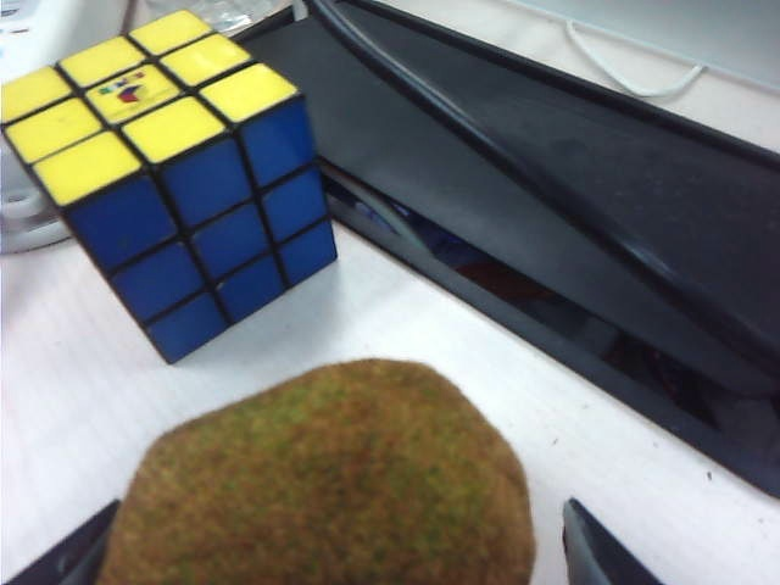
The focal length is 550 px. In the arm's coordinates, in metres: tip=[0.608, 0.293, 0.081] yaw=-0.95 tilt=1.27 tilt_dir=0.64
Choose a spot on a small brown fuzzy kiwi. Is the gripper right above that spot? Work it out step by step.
Small brown fuzzy kiwi: at (324, 480)
Going straight down, the gripper lands at: (345, 506)
Error right in the image ≈ 0.000 m
Error up in the image ≈ -0.004 m
Image right, in the arm's axes = (cos(yaw), sin(yaw)) = (cos(-0.95), sin(-0.95)) = (0.582, -0.813)
Image up, in the arm's axes = (-sin(yaw), cos(yaw)) = (0.813, 0.582)
Move = error right × image right + error up × image up = 0.000 × (0.582, -0.813) + (-0.004) × (0.813, 0.582) = (-0.003, -0.002) m
Target = tip + move = (0.608, 0.293) + (-0.003, -0.002) = (0.605, 0.291) m
Distance to move = √((-0.003)² + (-0.002)²) = 0.004 m
Lined up (within 0.02 m)? 0.004 < 0.02, so yes
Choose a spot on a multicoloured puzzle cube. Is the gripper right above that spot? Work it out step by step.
Multicoloured puzzle cube: at (178, 178)
Going straight down, the gripper lands at: (345, 506)
Error right in the image ≈ -0.037 m
Error up in the image ≈ 0.058 m
Image right, in the arm's axes = (cos(yaw), sin(yaw)) = (cos(-0.95), sin(-0.95)) = (0.582, -0.813)
Image up, in the arm's axes = (-sin(yaw), cos(yaw)) = (0.813, 0.582)
Move = error right × image right + error up × image up = -0.037 × (0.582, -0.813) + 0.058 × (0.813, 0.582) = (0.026, 0.064) m
Target = tip + move = (0.608, 0.293) + (0.026, 0.064) = (0.634, 0.357) m
Distance to move = √(0.026² + 0.064²) = 0.069 m
Lined up (within 0.02 m)? 0.069 ≥ 0.02, so no
